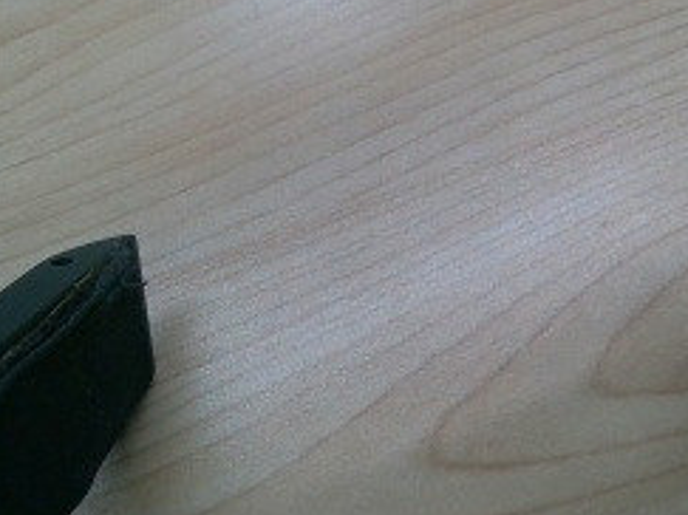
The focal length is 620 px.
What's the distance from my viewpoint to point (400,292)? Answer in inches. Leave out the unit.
4.0

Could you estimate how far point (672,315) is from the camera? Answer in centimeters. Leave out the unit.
9.8

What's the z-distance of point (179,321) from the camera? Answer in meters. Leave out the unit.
0.102

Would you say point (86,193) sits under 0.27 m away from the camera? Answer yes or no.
yes

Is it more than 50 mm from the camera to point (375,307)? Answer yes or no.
yes

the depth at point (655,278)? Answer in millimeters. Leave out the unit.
101

